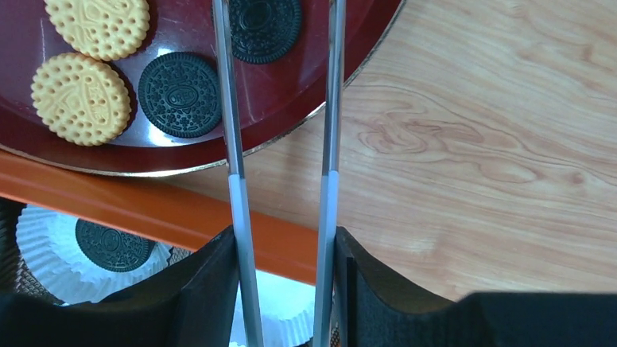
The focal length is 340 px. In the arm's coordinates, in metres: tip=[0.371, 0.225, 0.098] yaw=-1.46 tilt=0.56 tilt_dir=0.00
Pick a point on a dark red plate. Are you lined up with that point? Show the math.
Dark red plate: pixel (14, 39)
Where the gripper would land: (283, 183)
Error right in the picture ≈ -0.140 m
Error up in the picture ≈ 0.084 m
Picture right, in the arm's axes = (cos(yaw), sin(yaw)) = (cos(-1.46), sin(-1.46)) = (0.111, -0.994)
Picture up, in the arm's axes = (-sin(yaw), cos(yaw)) = (0.994, 0.111)
Move = error right * picture right + error up * picture up = -0.140 * (0.111, -0.994) + 0.084 * (0.994, 0.111) = (0.068, 0.148) m
New position = tip + move = (0.371, 0.225) + (0.068, 0.148) = (0.439, 0.373) m
Length of the move = sqrt(0.068^2 + 0.148^2) = 0.163 m
Lined up (within 0.02 m)? 0.163 >= 0.02, so no
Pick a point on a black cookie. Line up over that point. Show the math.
Black cookie: pixel (178, 87)
Where the gripper would land: (283, 183)
Error right in the picture ≈ -0.056 m
Error up in the picture ≈ 0.060 m
Picture right, in the arm's axes = (cos(yaw), sin(yaw)) = (cos(-1.46), sin(-1.46)) = (0.111, -0.994)
Picture up, in the arm's axes = (-sin(yaw), cos(yaw)) = (0.994, 0.111)
Move = error right * picture right + error up * picture up = -0.056 * (0.111, -0.994) + 0.060 * (0.994, 0.111) = (0.053, 0.062) m
New position = tip + move = (0.371, 0.225) + (0.053, 0.062) = (0.424, 0.287) m
Length of the move = sqrt(0.053^2 + 0.062^2) = 0.082 m
Lined up before the move (within 0.02 m)? 0.082 >= 0.02, so no
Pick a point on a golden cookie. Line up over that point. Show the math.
Golden cookie: pixel (79, 93)
Where the gripper would land: (283, 183)
Error right in the picture ≈ -0.107 m
Error up in the picture ≈ 0.057 m
Picture right, in the arm's axes = (cos(yaw), sin(yaw)) = (cos(-1.46), sin(-1.46)) = (0.111, -0.994)
Picture up, in the arm's axes = (-sin(yaw), cos(yaw)) = (0.994, 0.111)
Move = error right * picture right + error up * picture up = -0.107 * (0.111, -0.994) + 0.057 * (0.994, 0.111) = (0.045, 0.113) m
New position = tip + move = (0.371, 0.225) + (0.045, 0.113) = (0.416, 0.338) m
Length of the move = sqrt(0.045^2 + 0.113^2) = 0.122 m
Lined up before the move (within 0.02 m)? 0.122 >= 0.02, so no
